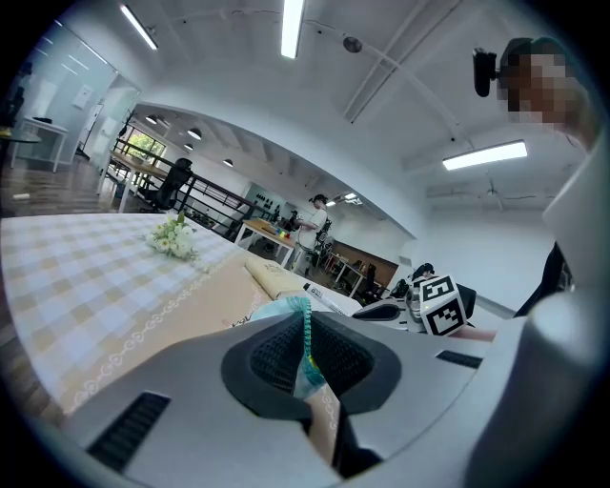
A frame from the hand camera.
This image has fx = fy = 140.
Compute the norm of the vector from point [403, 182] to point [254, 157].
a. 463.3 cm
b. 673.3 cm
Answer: a
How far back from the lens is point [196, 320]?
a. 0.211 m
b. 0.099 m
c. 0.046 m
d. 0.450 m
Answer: a
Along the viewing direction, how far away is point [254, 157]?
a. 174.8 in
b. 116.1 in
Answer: a
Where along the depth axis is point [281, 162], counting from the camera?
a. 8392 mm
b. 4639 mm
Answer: b
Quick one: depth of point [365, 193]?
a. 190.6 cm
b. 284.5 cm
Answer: b
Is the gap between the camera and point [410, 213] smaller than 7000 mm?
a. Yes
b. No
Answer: a
